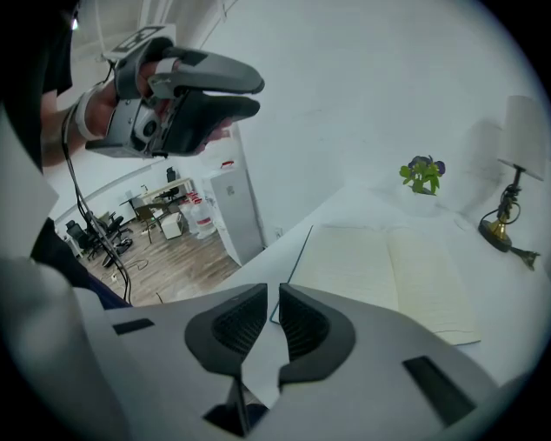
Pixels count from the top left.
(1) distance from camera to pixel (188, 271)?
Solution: approx. 1.316 metres
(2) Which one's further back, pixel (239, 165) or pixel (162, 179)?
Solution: pixel (162, 179)
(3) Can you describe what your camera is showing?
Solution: A gripper points at a white tabletop in a room with white walls and a wooden floor, while another gripper device is held up on a person's hand at the left.
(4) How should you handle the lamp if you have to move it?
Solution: Grip it gently by its thin stem or base, keep it upright, and mind the cord.
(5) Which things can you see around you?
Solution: I can see an open notebook, a lamp, a plant with purple flowers, a white cabinet, office chairs and a hand-worn gripper.
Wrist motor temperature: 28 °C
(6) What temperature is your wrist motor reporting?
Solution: 28 °C
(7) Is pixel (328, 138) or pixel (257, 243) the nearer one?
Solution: pixel (328, 138)
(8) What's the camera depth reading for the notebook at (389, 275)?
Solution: approx. 0.158 metres
